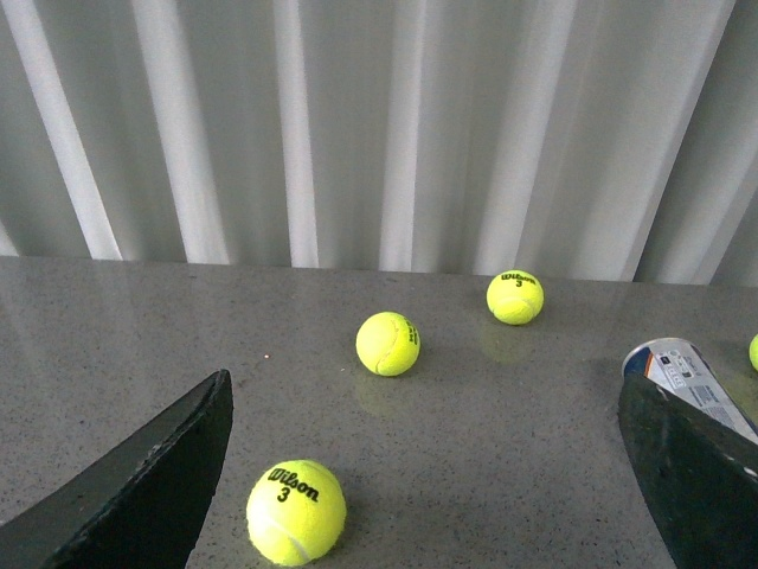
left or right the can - Right.
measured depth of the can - 0.40 m.
